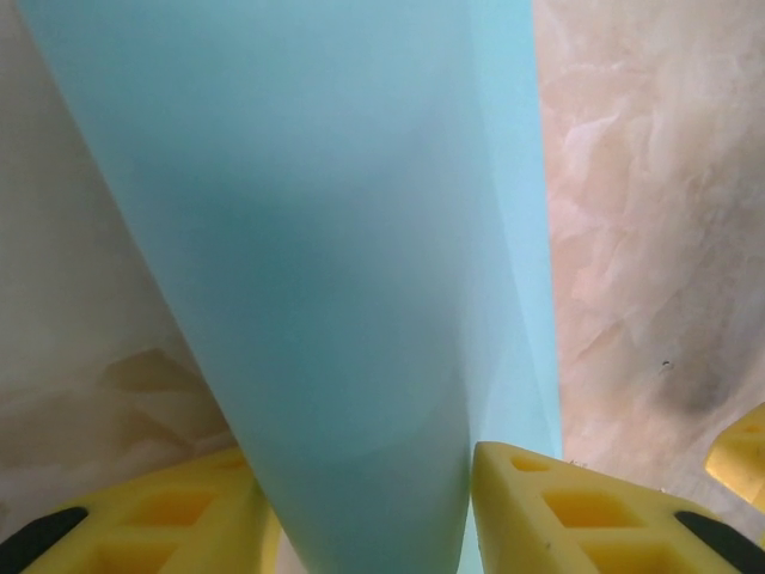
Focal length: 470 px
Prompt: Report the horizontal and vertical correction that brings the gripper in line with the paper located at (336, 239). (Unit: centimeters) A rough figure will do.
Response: left by 1, then up by 4

